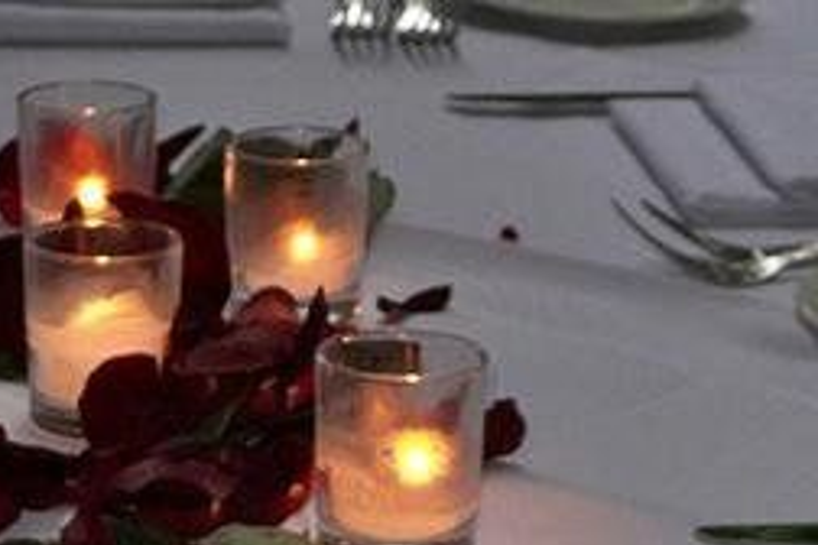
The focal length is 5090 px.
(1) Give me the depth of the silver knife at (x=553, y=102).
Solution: Around 190 cm.
